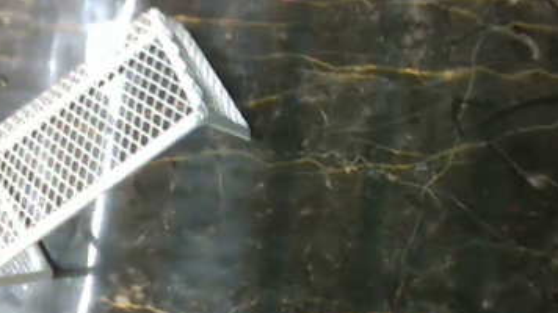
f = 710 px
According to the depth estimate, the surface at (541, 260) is 27 cm from the camera.
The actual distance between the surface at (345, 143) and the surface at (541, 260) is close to 9 cm.
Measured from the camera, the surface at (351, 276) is 29 cm away.
